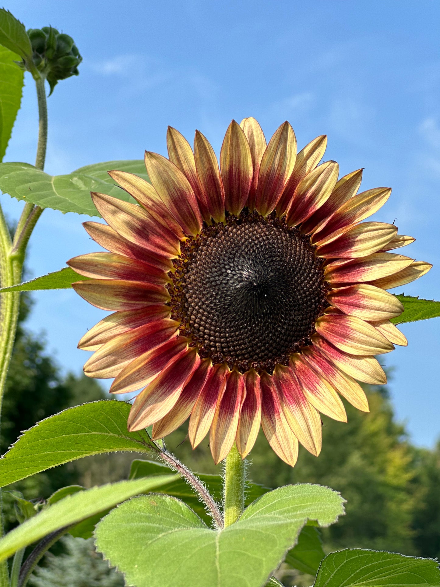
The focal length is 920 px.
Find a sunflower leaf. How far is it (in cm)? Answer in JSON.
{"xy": [188, 490], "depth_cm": 52.6}
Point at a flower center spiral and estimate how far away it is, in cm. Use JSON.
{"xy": [248, 291], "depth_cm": 41.9}
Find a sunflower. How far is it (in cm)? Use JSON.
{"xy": [244, 291], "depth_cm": 41.9}
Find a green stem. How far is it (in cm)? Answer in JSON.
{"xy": [234, 486], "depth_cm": 40.3}
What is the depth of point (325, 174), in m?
0.410
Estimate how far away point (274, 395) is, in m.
0.413
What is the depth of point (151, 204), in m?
0.407
